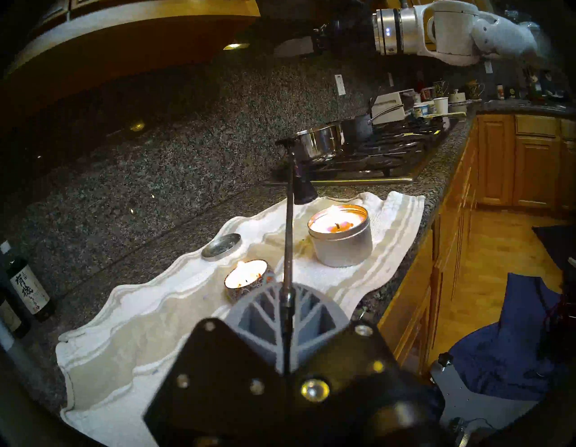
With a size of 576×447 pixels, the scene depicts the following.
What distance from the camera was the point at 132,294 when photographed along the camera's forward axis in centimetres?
33.8

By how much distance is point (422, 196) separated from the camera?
14.06 inches

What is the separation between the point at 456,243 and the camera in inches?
29.73

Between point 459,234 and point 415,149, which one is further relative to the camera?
point 459,234

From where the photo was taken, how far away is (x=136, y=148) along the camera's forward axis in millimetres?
558

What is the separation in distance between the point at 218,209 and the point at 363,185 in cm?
44.8

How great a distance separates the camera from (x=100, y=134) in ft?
1.60

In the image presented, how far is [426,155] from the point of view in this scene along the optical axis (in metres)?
0.56

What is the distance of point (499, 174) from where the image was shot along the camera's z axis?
1403 millimetres

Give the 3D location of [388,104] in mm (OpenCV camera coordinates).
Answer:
(635, -750, 1277)

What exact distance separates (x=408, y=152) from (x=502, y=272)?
122.8cm

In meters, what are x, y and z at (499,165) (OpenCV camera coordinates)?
(1.614, -0.453, 1.374)

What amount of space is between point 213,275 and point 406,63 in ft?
8.45

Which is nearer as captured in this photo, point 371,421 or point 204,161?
point 371,421

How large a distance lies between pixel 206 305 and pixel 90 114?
1.943 feet

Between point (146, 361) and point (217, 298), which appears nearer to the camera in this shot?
point (146, 361)

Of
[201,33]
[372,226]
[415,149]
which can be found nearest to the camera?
[372,226]

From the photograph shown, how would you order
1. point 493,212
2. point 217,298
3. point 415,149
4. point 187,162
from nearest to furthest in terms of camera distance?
point 217,298
point 415,149
point 187,162
point 493,212

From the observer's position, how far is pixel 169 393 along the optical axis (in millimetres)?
50

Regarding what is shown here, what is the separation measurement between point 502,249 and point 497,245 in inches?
2.13

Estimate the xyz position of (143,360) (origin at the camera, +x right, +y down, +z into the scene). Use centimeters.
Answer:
(-16.4, 15.5, 21.6)

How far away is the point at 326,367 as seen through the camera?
0.06 meters

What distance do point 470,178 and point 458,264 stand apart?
1.349ft
